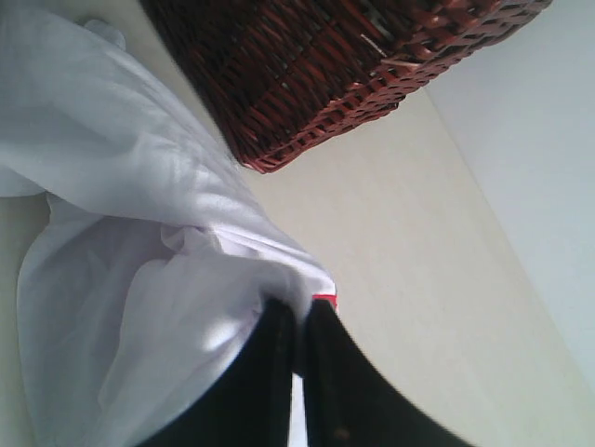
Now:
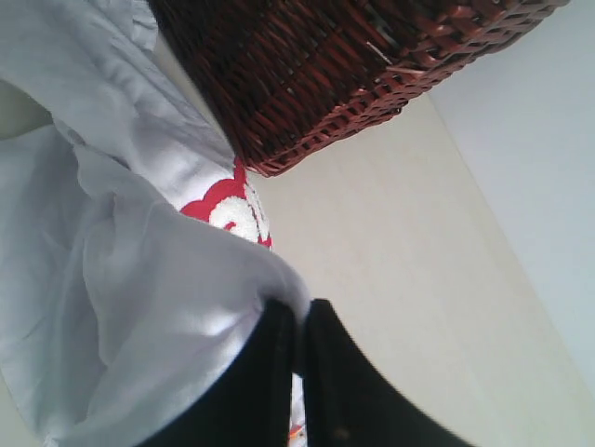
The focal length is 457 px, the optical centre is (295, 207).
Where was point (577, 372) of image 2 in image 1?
[577, 368]
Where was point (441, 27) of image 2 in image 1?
[436, 18]
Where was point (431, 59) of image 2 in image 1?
[427, 51]
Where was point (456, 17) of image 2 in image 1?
[451, 8]
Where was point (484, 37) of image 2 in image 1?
[480, 29]
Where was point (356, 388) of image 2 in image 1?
on the gripper
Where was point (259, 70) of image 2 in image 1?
[254, 65]
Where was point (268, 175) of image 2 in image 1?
[263, 171]
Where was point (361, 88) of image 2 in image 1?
[356, 82]
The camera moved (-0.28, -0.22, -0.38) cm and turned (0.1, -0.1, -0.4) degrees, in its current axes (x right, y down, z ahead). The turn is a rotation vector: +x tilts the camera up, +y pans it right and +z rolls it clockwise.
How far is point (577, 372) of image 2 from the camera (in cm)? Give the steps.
Same point in image 1: (577, 368)
Lens distortion: small
Corrected for the turn = (577, 368) rotated by (-0.1, 0.1, 0.4) degrees = (577, 371)
Parallax in y = 371 - 372 = -1 px, too small to triangulate
Depth by eye ≈ 60.0 cm
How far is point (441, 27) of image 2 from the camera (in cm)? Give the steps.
Same point in image 1: (436, 18)
Lens distortion: small
Corrected for the turn = (436, 18) rotated by (-0.1, 0.1, 0.4) degrees = (438, 20)
Parallax in y = 20 - 27 = -7 px, too small to triangulate
Depth by eye ≈ 25.3 cm
